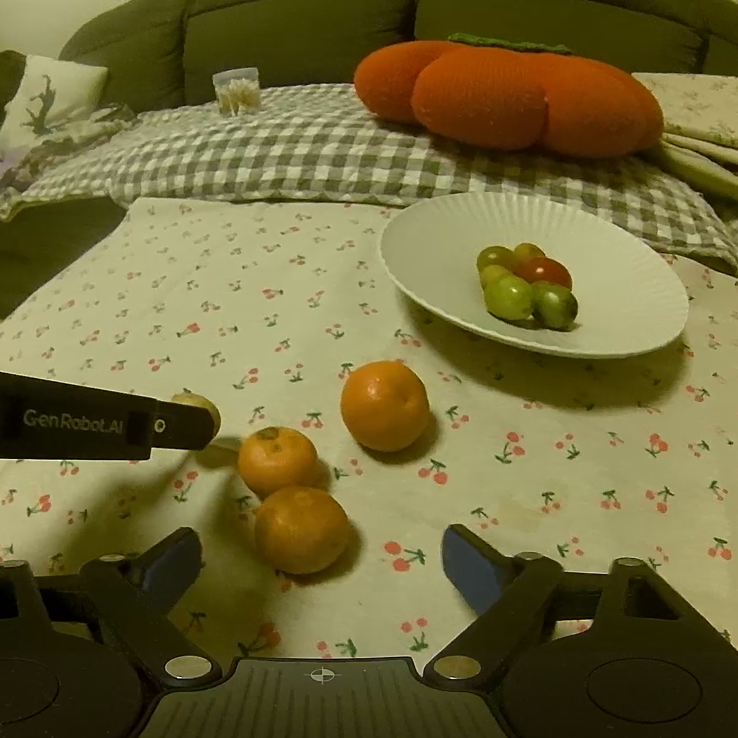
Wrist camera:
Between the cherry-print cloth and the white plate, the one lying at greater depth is the white plate.
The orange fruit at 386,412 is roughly 4.0 cm across.
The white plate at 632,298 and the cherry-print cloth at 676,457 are 12.2 cm apart.
